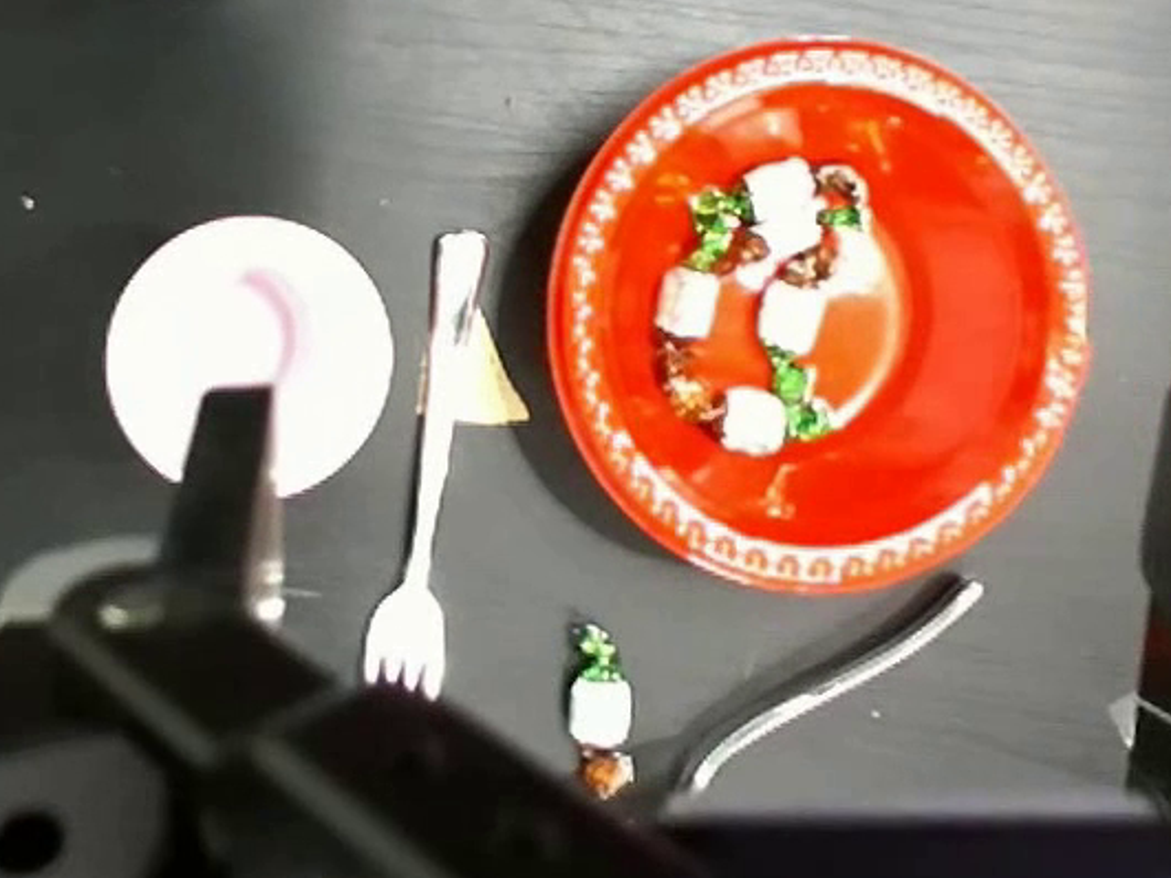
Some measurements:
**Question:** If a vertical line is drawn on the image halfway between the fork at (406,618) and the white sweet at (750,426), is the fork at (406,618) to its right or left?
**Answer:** Left.

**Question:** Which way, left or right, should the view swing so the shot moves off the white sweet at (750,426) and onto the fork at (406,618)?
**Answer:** Left.

